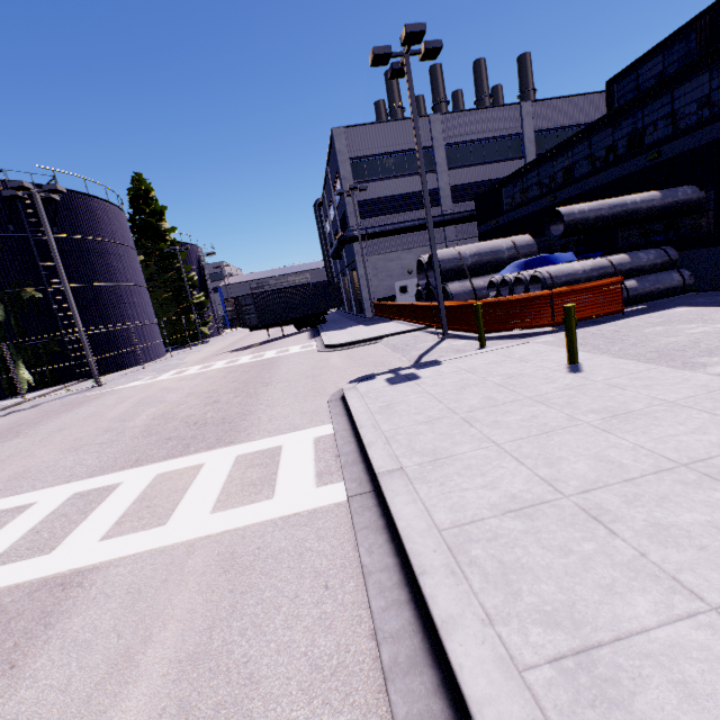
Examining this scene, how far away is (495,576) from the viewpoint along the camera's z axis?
2.65 metres

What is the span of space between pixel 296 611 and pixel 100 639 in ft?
5.64

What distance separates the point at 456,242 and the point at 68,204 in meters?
28.3

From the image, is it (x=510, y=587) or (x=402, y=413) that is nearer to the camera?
(x=510, y=587)

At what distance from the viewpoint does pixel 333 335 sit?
68.5 feet

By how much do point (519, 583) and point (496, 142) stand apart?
1416 inches

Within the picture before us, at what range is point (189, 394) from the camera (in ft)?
42.8

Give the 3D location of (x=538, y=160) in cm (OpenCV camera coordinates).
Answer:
(1001, -1121, 2020)

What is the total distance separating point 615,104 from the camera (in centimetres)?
1838

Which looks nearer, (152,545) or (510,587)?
(510,587)

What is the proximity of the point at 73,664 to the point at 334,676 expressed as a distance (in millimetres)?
2204

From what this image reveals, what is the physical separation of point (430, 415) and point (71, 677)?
193 inches

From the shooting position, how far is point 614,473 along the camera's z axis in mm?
3578

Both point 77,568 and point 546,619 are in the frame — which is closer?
point 546,619

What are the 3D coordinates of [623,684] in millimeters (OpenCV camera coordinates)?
(1360, 1674, 1856)

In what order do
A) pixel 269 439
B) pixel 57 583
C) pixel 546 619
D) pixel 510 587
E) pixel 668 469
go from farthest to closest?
1. pixel 269 439
2. pixel 57 583
3. pixel 668 469
4. pixel 510 587
5. pixel 546 619

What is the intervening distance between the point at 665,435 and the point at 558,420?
114cm

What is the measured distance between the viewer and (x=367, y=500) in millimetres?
4262

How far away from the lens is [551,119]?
30.8 metres

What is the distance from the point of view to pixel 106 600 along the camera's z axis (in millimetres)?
3535

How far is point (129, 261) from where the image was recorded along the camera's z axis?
28141mm

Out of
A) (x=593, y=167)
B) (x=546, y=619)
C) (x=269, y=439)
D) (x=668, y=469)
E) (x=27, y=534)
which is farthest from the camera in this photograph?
(x=593, y=167)

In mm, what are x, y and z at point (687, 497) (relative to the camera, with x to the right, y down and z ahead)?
(2792, 1173, 3064)
